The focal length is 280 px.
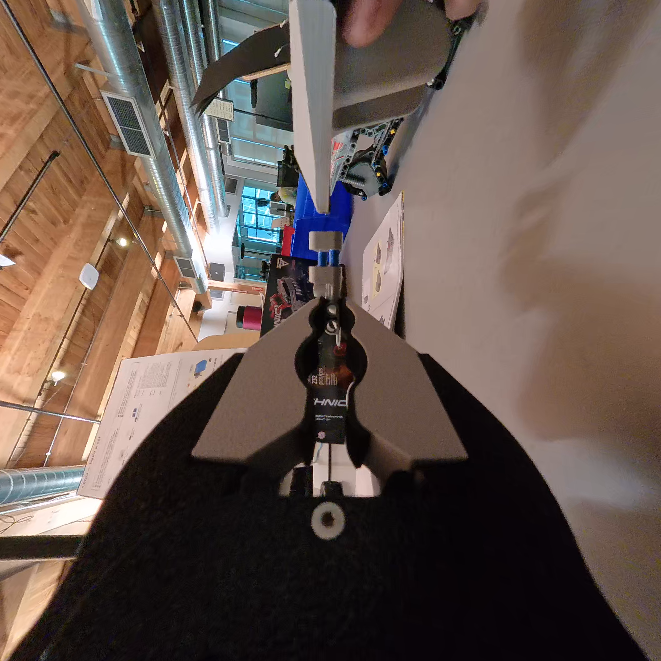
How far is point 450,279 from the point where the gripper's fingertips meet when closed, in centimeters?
9.7

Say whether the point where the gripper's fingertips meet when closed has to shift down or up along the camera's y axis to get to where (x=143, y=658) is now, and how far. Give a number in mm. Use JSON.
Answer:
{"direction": "down", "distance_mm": 58}

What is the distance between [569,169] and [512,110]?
6.4 cm

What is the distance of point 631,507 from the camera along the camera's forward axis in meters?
0.087

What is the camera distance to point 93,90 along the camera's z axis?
3.371 m

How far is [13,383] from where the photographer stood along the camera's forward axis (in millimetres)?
2659

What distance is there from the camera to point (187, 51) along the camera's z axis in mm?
4511

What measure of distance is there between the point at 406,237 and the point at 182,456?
0.874 ft

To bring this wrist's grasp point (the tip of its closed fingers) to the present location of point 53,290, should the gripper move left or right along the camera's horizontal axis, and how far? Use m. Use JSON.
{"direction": "left", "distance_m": 3.050}

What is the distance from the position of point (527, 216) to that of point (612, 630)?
0.151 m

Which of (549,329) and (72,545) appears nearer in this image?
(549,329)

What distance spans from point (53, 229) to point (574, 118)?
459.7cm

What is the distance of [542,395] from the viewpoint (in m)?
0.120

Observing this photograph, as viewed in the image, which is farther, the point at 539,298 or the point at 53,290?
the point at 53,290

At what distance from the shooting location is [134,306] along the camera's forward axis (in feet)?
14.686

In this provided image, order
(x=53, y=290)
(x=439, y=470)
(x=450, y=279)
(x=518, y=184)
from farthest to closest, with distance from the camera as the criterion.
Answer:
1. (x=53, y=290)
2. (x=450, y=279)
3. (x=518, y=184)
4. (x=439, y=470)

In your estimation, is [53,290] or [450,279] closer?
[450,279]

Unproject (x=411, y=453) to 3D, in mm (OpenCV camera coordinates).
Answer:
(19, 29, 65)

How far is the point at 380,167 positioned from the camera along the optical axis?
0.320 meters

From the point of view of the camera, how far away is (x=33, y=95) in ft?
8.119

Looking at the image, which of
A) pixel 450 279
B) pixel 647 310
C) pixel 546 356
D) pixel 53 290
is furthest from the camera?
pixel 53 290

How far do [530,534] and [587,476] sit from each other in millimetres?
75

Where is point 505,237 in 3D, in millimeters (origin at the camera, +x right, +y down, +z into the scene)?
(94, -50, 150)

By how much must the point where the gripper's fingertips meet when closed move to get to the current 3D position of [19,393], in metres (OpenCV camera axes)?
(-2.965, 0.617, 2.493)

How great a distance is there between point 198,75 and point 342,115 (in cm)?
704.4

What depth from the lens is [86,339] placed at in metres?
3.951

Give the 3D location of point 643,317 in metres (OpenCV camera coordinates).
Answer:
(0.101, -0.004, 0.090)
